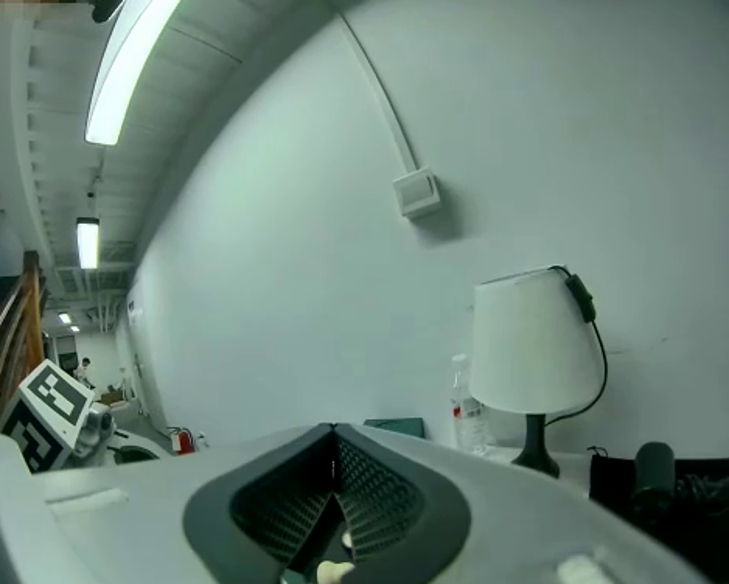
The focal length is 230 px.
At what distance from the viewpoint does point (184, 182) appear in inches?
48.48

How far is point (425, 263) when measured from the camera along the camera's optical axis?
530 mm

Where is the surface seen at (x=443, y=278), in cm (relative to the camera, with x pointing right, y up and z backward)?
(17.5, 3.0, -51.1)

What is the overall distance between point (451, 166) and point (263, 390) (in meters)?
0.976

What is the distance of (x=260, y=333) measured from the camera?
0.832 metres

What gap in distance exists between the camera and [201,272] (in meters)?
1.088

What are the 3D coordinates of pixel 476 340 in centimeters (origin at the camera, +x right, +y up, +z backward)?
(17.5, -7.4, -34.8)

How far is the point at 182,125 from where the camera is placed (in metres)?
1.201

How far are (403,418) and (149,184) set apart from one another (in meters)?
2.686

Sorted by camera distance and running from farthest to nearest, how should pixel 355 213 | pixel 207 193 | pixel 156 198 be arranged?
pixel 156 198 > pixel 207 193 > pixel 355 213

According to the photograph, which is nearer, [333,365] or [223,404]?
[333,365]

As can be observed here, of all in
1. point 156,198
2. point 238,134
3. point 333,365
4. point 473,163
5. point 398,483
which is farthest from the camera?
point 156,198

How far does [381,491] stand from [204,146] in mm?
1669

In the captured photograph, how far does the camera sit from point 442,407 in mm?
513

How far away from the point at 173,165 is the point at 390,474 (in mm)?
2265

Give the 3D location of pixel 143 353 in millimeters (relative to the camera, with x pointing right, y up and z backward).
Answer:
(-2770, -745, -2151)

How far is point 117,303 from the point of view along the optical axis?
2838 mm

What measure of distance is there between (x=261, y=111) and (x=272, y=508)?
1194mm

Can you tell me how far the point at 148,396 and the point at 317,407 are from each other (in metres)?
3.459

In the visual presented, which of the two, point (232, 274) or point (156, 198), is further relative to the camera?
point (156, 198)

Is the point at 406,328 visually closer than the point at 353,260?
Yes

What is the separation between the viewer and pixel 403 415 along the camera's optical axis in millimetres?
561

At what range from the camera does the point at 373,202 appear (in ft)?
1.917
